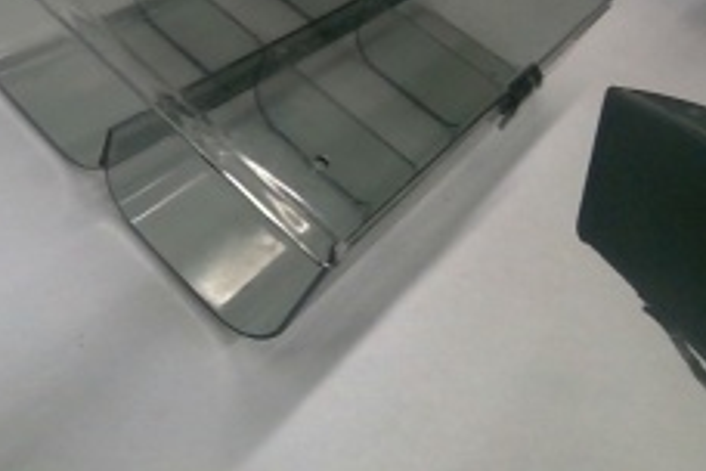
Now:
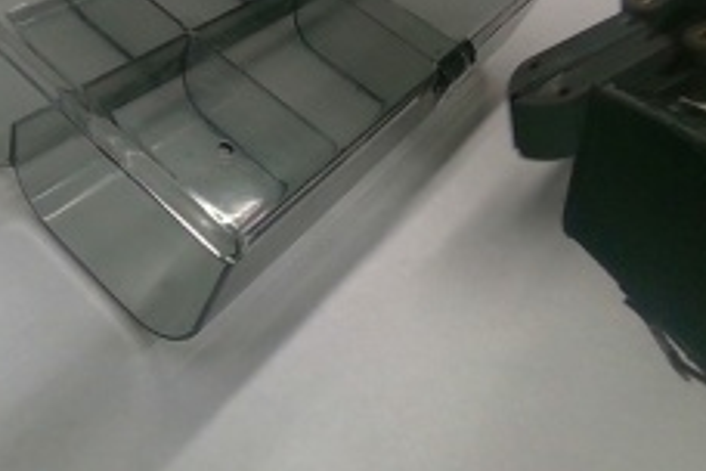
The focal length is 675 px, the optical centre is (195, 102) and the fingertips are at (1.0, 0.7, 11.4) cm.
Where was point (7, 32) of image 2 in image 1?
[108, 40]
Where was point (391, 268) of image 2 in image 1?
[454, 278]
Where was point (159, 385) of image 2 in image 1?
[240, 382]
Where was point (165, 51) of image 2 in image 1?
[242, 64]
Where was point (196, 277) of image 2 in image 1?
[288, 280]
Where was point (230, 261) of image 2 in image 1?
[327, 266]
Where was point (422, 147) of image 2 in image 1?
[479, 164]
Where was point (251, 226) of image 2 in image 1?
[349, 234]
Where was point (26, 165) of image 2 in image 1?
[116, 168]
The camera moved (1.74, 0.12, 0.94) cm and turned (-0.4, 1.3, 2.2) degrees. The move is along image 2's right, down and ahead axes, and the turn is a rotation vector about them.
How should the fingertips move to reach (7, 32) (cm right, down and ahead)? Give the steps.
In image 1: (108, 40)
Lens distortion: small
With the camera's turn undone = (108, 40) rotated by (0.4, -1.3, -2.2) degrees = (90, 39)
Shift in x = 90 − 7 = 83 px
Pixels from centre = 90 − 195 = -105 px
Depth = (focal length × move right − pixels from centre × move ahead) ÷ shift = (675 × 1.74 − (-105) × 0.94) ÷ 83 = (1174.5 − (-98.7)) ÷ 83 = 1273.2 ÷ 83 = 15.3 cm
Right of the camera = (x − centre x) × depth ÷ focal length = (7 − 195) × 15.3 ÷ 675 = -4.3 cm
Down from the camera = (y − centre y) × depth ÷ focal length = (32 − 102) × 15.3 ÷ 675 = -1.6 cm
From the fingertips = (right, down, depth) − fingertips = (-4.3, -1.6, 15.3) − (1.0, 0.7, 11.4) = (-5.3, -2.3, 3.9) cm
Between the fingers? no
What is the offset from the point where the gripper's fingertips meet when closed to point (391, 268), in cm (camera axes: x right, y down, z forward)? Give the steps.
In image 1: (454, 278)
Lens distortion: small
With the camera's turn undone = (454, 278) rotated by (0.4, -1.3, -2.2) degrees = (443, 262)
Shift in x = 443 − 391 = 52 px
Pixels from centre = 443 − 195 = 248 px
Depth = (focal length × move right − pixels from centre × move ahead) ÷ shift = (675 × 1.74 − 248 × 0.94) ÷ 52 = (1174.5 − 233.12) ÷ 52 = 941.38 ÷ 52 = 18.1 cm
Right of the camera = (x − centre x) × depth ÷ focal length = (391 − 195) × 18.1 ÷ 675 = 5.3 cm
Down from the camera = (y − centre y) × depth ÷ focal length = (268 − 102) × 18.1 ÷ 675 = 4.5 cm
From the fingertips = (right, down, depth) − fingertips = (5.3, 4.5, 18.1) − (1.0, 0.7, 11.4) = (4.3, 3.8, 6.7) cm
Between the fingers? no
